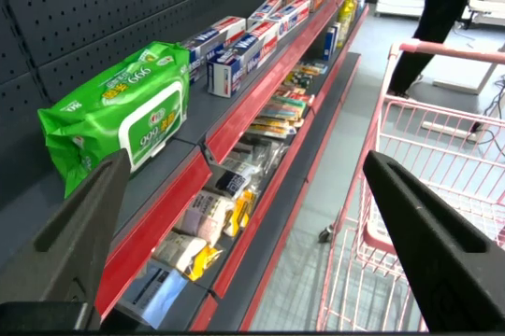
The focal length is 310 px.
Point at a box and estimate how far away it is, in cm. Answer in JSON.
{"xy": [236, 61], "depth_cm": 48.9}
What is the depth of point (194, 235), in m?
0.778
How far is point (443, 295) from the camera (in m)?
0.085
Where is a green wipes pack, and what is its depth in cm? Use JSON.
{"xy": [123, 112], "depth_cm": 31.7}
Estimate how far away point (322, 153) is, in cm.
167.7
